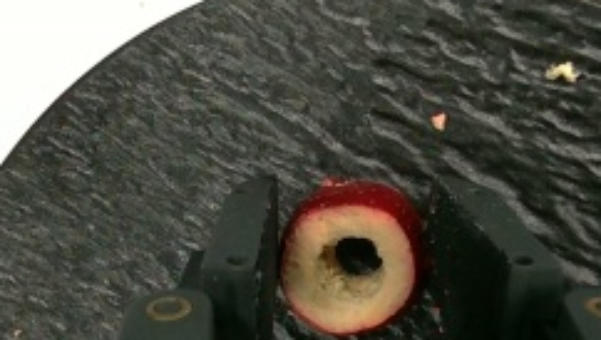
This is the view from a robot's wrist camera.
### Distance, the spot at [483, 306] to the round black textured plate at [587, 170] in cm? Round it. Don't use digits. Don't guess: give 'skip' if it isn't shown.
five centimetres

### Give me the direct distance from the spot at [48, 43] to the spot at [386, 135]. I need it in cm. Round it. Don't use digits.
eleven centimetres

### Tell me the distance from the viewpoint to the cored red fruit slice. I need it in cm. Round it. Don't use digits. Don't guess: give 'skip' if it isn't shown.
nine centimetres

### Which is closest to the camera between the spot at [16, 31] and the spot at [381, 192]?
the spot at [381, 192]

